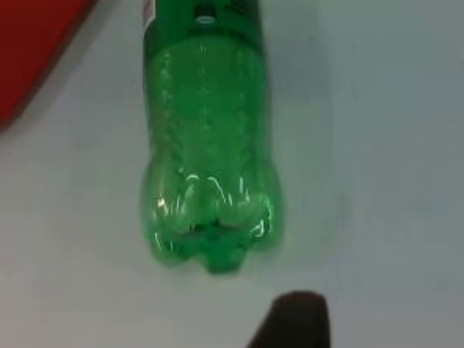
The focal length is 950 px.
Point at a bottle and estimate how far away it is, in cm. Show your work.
Position in the image: (210, 204)
Edges: (145, 76), (267, 76)
Span in the image = 267 - 145 = 122 px
Real span ~ 5.7 cm
Depth = focal length * real span / span in the image = 950 * 5.7 / 122 = 44.4 cm
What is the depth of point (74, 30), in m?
0.535
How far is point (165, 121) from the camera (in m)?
0.436
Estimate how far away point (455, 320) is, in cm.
41.8
